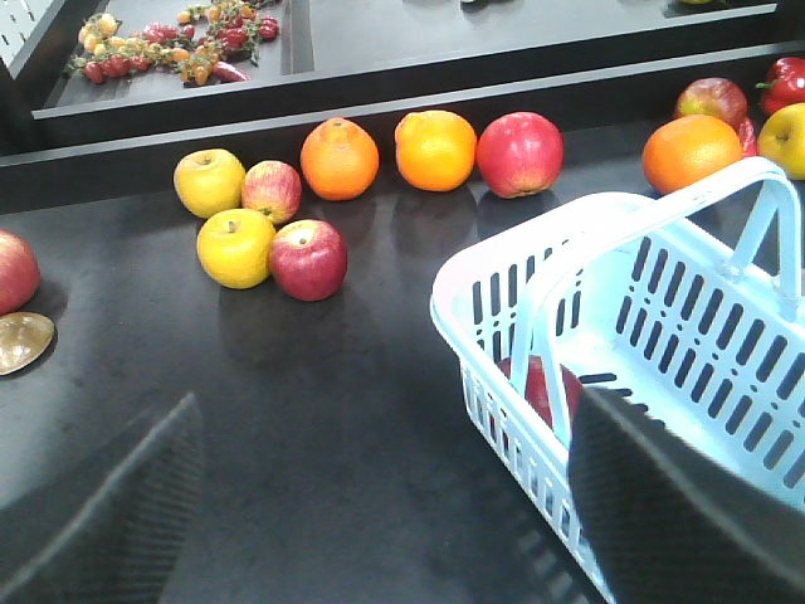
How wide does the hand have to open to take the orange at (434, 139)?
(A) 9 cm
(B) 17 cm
A
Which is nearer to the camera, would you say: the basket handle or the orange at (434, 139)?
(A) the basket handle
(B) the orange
A
